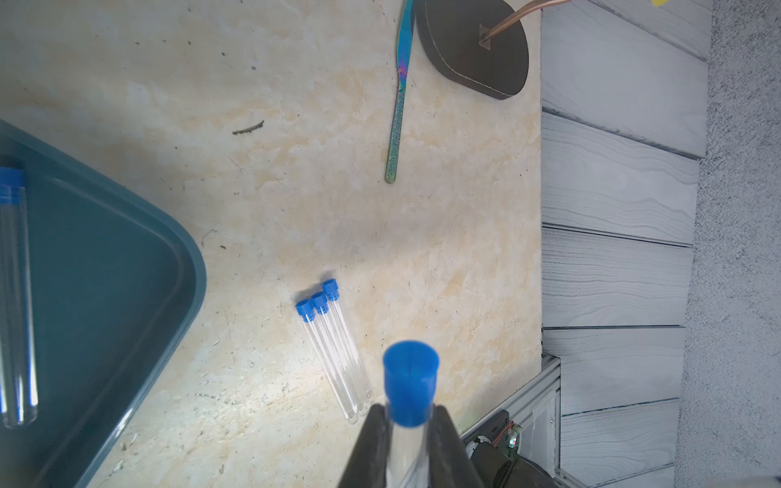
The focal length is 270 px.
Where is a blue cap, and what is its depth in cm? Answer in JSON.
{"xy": [405, 388], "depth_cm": 7.4}
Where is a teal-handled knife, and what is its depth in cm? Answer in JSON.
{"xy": [408, 19], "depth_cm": 33.3}
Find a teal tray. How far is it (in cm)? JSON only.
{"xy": [118, 266], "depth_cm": 20.4}
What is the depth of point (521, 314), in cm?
54.9
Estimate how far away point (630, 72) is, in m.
0.466
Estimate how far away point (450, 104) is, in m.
0.391
